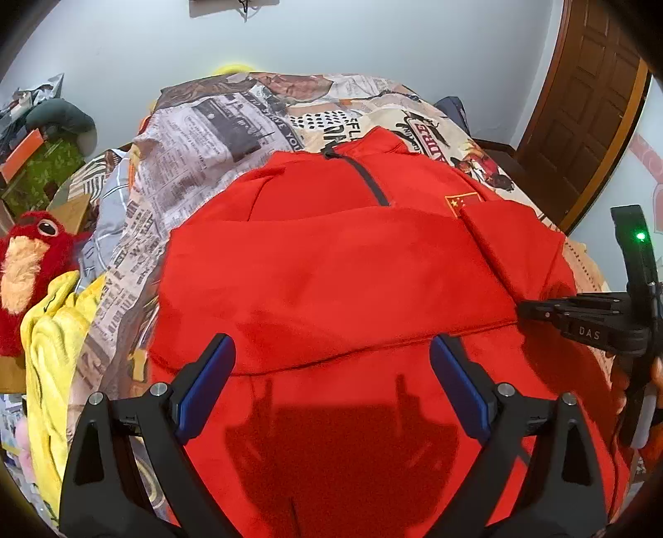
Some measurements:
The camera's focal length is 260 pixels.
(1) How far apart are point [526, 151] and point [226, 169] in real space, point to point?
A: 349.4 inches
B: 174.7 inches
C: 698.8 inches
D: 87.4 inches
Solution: D
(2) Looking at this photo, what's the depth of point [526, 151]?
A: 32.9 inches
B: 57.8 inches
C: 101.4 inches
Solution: B
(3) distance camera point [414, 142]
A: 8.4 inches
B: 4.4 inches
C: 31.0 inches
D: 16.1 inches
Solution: D
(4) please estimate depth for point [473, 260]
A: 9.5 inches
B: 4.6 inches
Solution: A
